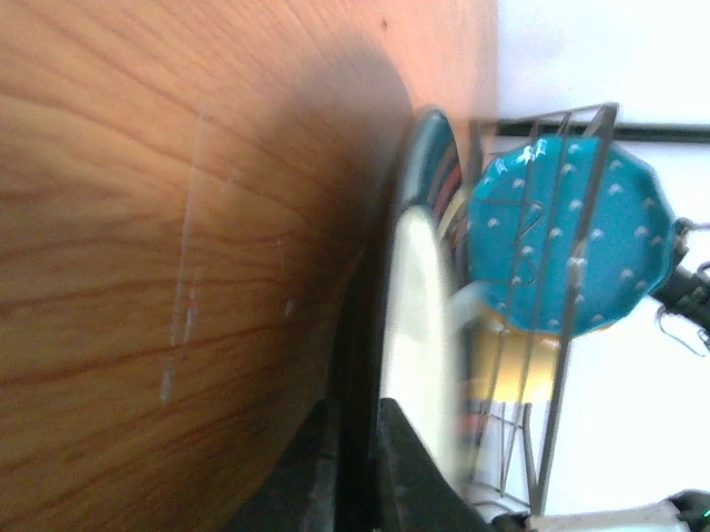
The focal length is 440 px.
The point at (571, 323) — depth? Close to 408 millimeters.
Please report the distance between the lens and the point at (417, 67). The depth is 187 millimeters.
which is deeper the point at (574, 415) or the point at (615, 183) That would be the point at (574, 415).
Identify whichever of the point at (696, 220) and the point at (427, 430) lies farther from the camera. The point at (696, 220) is deeper.
Depth reading at the point at (624, 210)? I'd say 405 millimeters.
